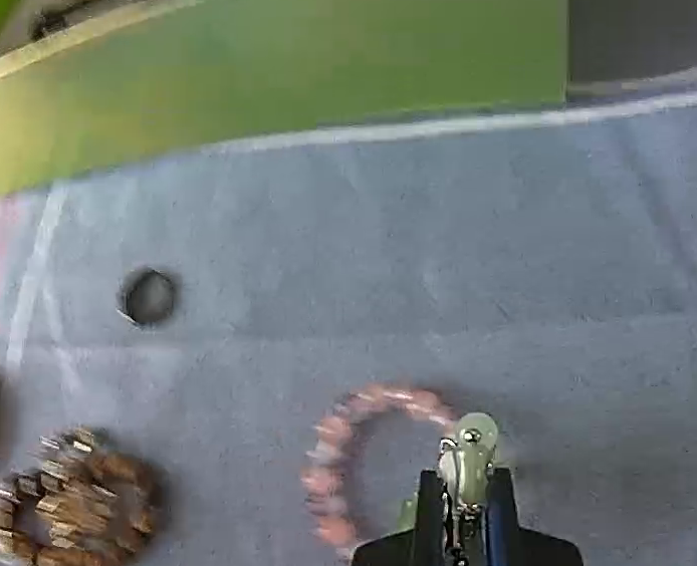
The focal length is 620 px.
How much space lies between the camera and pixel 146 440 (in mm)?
193

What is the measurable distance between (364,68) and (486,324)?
92 mm

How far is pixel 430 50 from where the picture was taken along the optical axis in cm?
18.4

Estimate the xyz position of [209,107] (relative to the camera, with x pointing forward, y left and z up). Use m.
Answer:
(0.216, 0.052, 0.063)

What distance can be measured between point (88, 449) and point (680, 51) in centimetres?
25.3

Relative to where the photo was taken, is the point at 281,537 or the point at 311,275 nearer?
the point at 281,537

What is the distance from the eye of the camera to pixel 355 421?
6.87 inches

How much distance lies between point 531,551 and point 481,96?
6.23 inches

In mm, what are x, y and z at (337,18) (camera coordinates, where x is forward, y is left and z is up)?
(174, 6, 79)

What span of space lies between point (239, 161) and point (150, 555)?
0.143 metres

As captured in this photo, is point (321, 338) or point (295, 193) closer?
point (321, 338)

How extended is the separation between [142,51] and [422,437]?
0.493 ft

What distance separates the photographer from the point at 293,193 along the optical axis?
0.217 meters

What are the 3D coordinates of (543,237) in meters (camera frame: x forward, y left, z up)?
(0.182, -0.059, 0.014)

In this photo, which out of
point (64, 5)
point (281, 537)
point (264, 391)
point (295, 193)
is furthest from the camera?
point (64, 5)

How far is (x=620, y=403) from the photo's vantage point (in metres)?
0.154

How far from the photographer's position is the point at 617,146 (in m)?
0.188

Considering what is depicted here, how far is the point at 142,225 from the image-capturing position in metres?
0.233

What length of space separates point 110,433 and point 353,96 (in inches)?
5.54

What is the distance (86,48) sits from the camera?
18.4cm

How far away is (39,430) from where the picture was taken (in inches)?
8.20

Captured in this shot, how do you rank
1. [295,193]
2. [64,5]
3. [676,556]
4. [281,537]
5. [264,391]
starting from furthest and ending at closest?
[64,5] → [295,193] → [264,391] → [281,537] → [676,556]

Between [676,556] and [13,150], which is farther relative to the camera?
[13,150]
